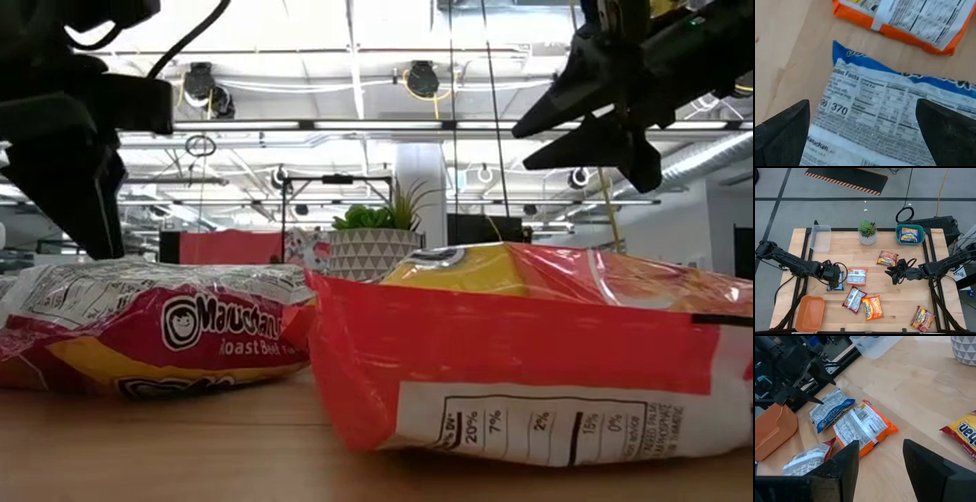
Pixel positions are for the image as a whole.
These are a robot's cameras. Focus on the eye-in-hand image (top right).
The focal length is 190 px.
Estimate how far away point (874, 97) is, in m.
0.130
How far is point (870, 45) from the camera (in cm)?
16.8
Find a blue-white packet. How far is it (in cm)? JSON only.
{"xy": [910, 122], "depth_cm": 12.3}
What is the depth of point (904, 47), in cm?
16.5
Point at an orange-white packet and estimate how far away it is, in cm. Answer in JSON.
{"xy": [915, 3], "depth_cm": 14.0}
